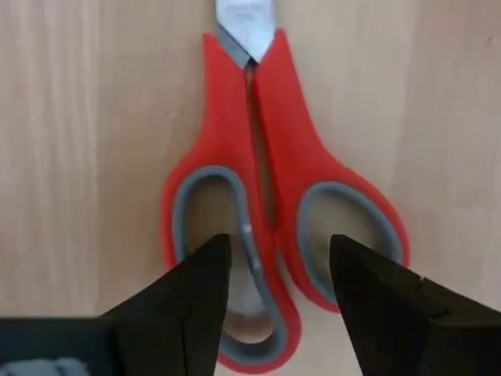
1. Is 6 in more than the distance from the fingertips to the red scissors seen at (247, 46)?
yes
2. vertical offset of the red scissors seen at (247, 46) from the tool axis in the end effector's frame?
2.4 in up
